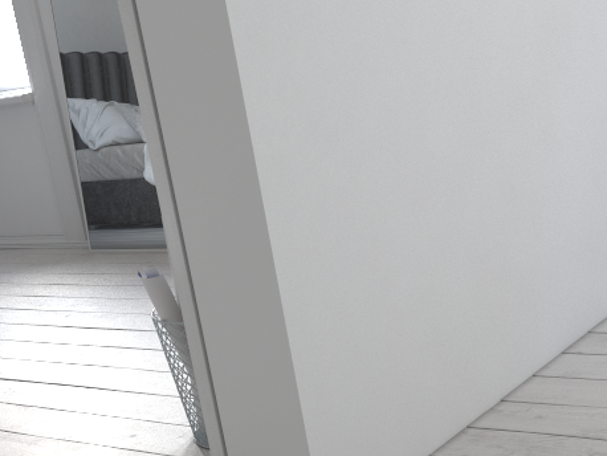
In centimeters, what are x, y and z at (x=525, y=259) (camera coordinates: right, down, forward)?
(57, 8, 304)

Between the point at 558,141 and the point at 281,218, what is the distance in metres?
1.20

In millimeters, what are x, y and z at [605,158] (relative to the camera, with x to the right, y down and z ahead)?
(867, -199, 3430)

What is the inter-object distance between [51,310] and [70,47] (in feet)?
4.96

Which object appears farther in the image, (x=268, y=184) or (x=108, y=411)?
(x=108, y=411)

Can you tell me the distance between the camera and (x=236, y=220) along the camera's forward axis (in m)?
2.27

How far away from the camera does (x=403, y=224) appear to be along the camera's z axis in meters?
2.59

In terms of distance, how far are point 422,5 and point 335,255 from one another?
648 millimetres

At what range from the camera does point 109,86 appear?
18.2 feet

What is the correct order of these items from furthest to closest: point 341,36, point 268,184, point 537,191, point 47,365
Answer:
point 47,365 → point 537,191 → point 341,36 → point 268,184

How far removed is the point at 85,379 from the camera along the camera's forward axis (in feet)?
12.1

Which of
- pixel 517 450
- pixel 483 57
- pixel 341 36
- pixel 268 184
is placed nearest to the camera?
pixel 268 184

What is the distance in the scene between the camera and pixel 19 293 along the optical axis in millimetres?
5187

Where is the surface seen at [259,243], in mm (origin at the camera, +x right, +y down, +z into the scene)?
(-85, 30, 2250)

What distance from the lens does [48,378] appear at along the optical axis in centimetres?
379

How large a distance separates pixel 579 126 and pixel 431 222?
822 mm

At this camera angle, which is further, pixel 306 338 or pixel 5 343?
pixel 5 343

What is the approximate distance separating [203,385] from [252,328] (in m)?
0.22

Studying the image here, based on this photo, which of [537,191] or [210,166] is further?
[537,191]

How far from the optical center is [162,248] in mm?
5541

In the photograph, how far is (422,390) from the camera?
2.64 metres

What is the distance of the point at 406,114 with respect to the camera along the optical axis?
103 inches

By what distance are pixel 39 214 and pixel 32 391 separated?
2.67 m
